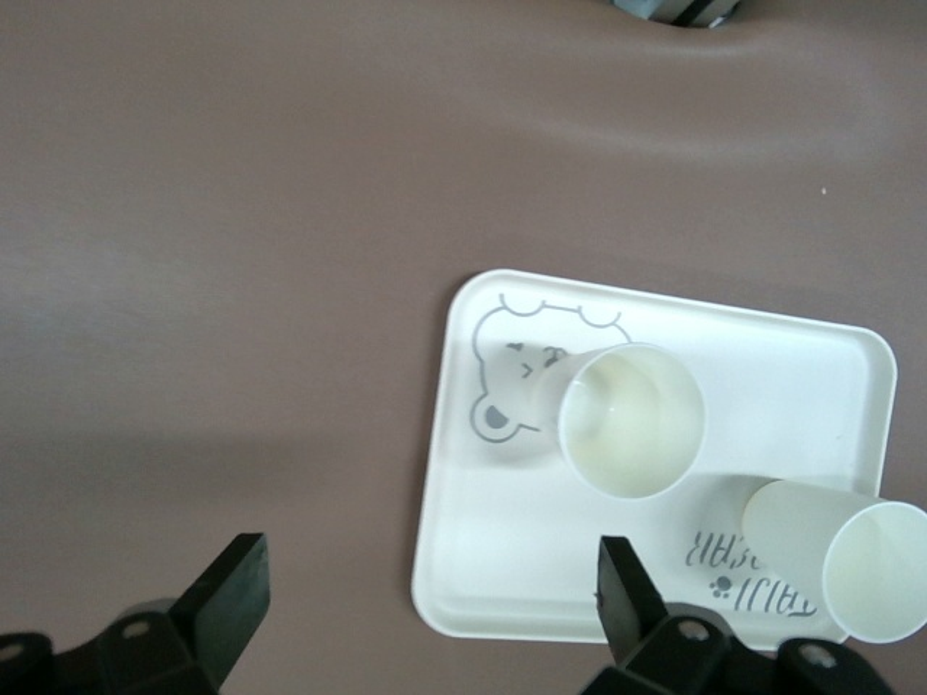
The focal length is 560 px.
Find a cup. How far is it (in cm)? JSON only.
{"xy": [850, 549], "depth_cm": 32.8}
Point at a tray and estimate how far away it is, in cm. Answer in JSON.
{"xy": [800, 390], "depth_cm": 37.4}
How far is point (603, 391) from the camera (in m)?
0.350
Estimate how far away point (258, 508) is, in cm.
32.4
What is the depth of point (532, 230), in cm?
34.4
